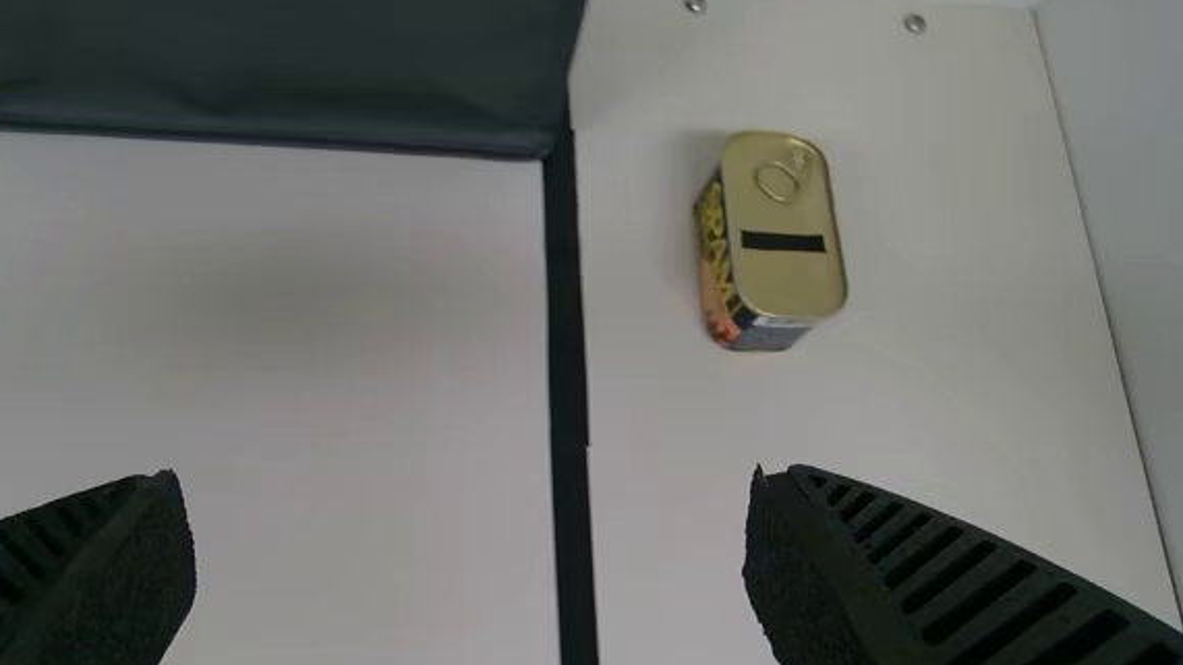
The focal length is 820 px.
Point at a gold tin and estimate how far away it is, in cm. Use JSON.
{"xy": [771, 259], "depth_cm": 38.7}
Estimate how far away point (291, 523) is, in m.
0.363
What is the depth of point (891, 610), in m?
0.083
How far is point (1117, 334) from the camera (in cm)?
45.1
